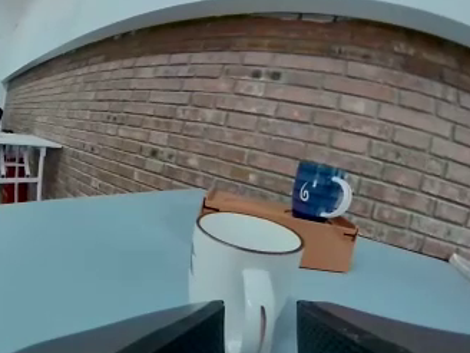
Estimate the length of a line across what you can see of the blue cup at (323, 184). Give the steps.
Physical span ≈ 8.3 cm
Edge pixels: (318, 220), (326, 165)
Span in the image = sqrt((326 - 318)^2 + (220 - 165)^2) = 56 px
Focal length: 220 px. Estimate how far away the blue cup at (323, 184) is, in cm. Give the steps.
Depth = focal length * physical span / span in the image = 220 * 8.3 / 56 = 32.6 cm
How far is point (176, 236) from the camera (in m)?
0.33
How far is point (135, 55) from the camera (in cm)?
85.5
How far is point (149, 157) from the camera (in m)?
0.85
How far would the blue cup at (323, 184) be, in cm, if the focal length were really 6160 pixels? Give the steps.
Depth = focal length * physical span / span in the image = 6160 * 8.3 / 56 = 913.0 cm
